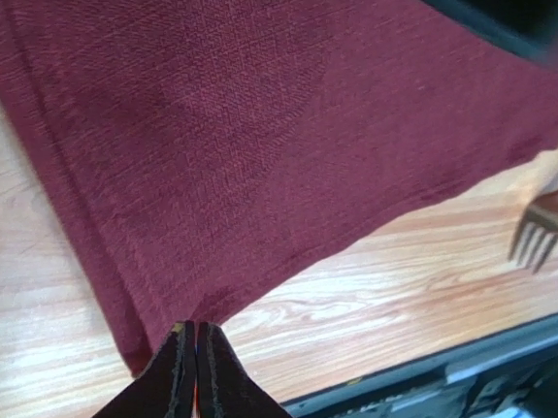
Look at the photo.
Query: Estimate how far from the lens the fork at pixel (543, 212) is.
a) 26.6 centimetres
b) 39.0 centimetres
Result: b)
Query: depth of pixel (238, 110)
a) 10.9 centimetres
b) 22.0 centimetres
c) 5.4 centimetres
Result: b)
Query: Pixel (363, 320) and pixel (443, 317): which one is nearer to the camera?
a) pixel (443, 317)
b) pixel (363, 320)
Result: b)
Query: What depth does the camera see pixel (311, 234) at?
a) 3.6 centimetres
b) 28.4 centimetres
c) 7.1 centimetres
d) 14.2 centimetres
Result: b)
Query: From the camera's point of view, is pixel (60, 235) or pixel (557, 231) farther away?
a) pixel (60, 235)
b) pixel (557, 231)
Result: b)
